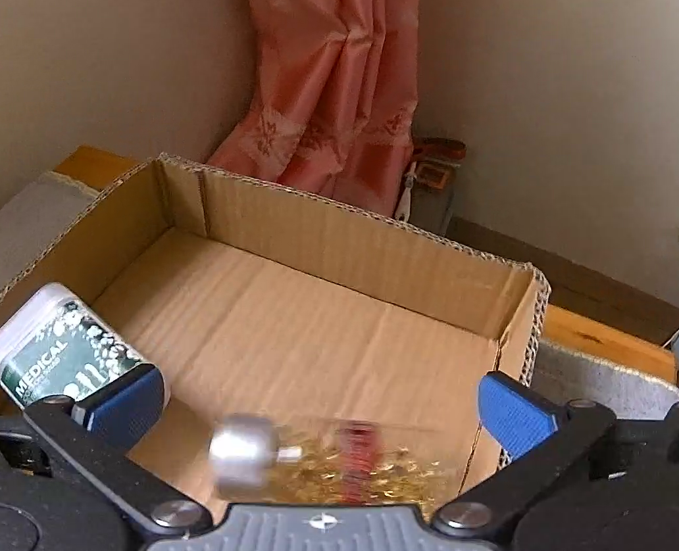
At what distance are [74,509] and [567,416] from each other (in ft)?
0.295

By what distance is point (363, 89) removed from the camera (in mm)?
664

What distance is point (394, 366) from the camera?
0.277 metres

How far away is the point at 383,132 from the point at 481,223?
0.421 meters

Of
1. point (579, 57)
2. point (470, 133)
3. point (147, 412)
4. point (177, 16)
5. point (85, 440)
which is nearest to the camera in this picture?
point (85, 440)

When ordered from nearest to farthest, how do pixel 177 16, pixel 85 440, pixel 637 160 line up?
pixel 85 440
pixel 177 16
pixel 637 160

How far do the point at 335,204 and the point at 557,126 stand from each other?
75.3 cm

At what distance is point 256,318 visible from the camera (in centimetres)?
29.4

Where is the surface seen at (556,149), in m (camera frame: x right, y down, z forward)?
(0.429, -0.244, 0.879)

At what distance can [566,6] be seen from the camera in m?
0.686

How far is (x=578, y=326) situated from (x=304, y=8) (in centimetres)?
51.6

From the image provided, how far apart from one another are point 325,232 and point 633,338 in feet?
0.762

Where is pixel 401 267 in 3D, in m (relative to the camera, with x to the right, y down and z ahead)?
(0.036, -0.004, 0.281)

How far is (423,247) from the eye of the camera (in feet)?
0.871

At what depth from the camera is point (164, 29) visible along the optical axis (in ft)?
1.769

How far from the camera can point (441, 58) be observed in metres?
0.868

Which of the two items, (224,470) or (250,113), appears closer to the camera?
(224,470)

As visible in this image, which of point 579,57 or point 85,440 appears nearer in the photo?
point 85,440

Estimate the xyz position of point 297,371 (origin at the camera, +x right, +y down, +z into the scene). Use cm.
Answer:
(-2.3, 5.4, 27.2)

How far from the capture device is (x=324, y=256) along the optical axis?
300mm

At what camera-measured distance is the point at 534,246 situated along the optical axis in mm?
1054

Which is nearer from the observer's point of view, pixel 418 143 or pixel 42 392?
pixel 42 392

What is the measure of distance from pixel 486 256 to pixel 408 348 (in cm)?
7.2
